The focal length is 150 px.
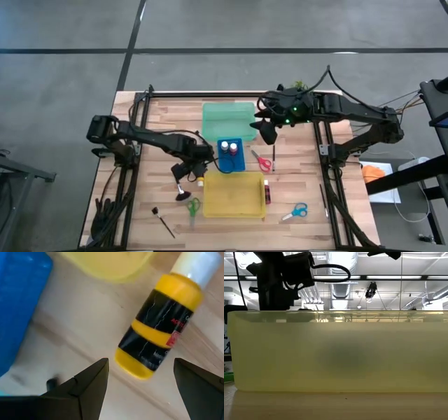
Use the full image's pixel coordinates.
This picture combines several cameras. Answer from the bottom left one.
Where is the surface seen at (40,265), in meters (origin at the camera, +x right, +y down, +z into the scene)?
(-0.052, -0.051, 0.116)

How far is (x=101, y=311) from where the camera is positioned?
0.141m

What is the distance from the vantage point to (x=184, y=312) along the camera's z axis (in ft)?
0.321

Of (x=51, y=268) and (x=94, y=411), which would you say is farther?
(x=51, y=268)

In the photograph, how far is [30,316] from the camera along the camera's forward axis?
0.474ft

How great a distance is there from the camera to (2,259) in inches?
3.37

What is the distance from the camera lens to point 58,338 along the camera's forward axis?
6.16 inches

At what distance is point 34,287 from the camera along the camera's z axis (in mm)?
125

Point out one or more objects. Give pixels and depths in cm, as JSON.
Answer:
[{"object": "yellow paint bottle", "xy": [165, 322], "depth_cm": 10.0}]

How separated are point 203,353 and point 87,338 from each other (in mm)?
108

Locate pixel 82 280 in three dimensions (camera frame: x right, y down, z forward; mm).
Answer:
(-26, -50, 139)

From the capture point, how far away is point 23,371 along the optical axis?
0.174 metres

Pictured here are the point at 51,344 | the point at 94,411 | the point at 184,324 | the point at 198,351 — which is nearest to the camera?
the point at 94,411

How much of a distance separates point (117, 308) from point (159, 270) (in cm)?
4.7

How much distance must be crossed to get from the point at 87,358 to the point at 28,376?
0.241 ft

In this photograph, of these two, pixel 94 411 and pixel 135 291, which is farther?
pixel 135 291

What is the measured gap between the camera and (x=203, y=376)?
0.071m

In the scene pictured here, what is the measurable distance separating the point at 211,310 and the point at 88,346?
0.378 feet
